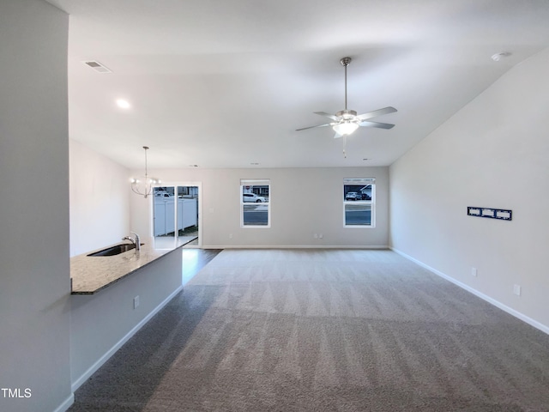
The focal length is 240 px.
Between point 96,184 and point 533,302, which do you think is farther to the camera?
point 96,184

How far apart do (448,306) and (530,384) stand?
54.5 inches

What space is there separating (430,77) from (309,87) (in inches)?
60.4

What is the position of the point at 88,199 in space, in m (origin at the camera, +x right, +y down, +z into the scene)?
(-4.43, -0.15, 5.69)

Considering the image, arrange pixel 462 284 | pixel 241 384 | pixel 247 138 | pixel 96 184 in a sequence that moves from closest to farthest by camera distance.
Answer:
pixel 241 384
pixel 462 284
pixel 247 138
pixel 96 184

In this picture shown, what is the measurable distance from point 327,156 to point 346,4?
4216mm

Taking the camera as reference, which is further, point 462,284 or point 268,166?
point 268,166

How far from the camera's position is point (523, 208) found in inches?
111

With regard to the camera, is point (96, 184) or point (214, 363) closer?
point (214, 363)

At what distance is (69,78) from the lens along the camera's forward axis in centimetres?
299

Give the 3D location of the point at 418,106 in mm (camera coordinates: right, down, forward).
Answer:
(2238, -1543, 3721)

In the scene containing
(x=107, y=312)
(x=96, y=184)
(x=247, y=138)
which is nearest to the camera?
(x=107, y=312)

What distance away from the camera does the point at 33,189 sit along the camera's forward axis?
1447 millimetres

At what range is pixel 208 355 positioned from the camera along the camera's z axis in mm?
2178

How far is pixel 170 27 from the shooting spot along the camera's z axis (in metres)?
2.00

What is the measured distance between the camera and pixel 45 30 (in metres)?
1.55

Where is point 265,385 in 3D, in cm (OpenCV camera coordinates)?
(-7, 138, 183)

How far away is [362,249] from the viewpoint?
671cm

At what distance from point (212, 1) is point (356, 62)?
66.9 inches

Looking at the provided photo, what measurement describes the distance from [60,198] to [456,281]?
5197mm

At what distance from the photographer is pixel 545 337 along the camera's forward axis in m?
2.45

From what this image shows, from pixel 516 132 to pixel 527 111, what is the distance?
0.24 metres

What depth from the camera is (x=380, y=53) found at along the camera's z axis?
2.57 meters
